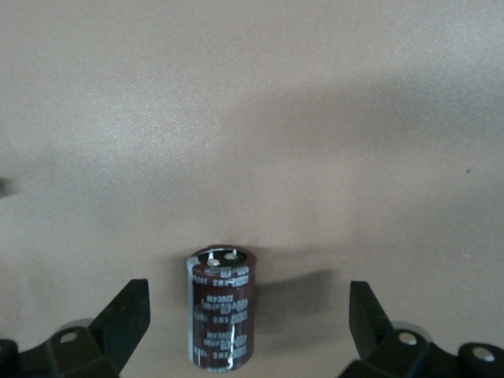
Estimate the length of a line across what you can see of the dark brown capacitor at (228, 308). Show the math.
Physical size ≈ 2.7 cm
Edges: (190, 308), (255, 308)
Size in pixels = 255 - 190 = 65 px
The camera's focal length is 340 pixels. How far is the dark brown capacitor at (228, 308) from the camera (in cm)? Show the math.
Depth = focal length × physical size / size in pixels = 340 × 2.7 / 65 = 14.1 cm
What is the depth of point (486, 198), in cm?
15.4
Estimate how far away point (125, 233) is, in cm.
16.9
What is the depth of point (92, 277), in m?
0.17
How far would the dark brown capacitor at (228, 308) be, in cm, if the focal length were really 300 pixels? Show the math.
Depth = focal length × physical size / size in pixels = 300 × 2.7 / 65 = 12.5 cm
